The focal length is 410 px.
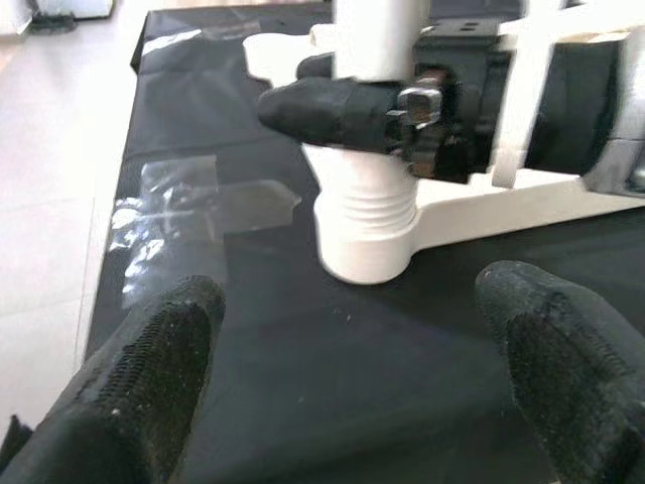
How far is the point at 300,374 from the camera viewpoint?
0.600ft

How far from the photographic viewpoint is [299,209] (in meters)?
0.272

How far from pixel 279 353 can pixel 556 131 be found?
144 millimetres

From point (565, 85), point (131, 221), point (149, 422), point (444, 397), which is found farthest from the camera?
point (131, 221)

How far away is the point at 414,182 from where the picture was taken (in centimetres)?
18.9

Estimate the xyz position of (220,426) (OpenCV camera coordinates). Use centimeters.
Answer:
(-4.3, 7.6, 16.6)

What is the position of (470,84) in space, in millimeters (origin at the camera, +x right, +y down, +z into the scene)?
(48, -52, 134)

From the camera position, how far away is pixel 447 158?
0.149 meters

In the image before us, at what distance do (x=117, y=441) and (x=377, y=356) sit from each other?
0.146 m

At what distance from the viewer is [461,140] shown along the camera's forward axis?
0.143 m

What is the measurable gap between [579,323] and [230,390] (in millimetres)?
147

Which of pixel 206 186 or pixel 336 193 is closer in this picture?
pixel 336 193

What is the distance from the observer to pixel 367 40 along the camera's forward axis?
147 mm

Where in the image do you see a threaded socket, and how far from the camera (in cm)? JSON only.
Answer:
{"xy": [365, 227], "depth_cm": 19.9}

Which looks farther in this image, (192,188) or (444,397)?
(192,188)

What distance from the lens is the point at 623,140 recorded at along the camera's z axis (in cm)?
12.9

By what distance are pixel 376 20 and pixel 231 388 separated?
15.8 cm

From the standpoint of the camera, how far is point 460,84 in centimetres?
13.5
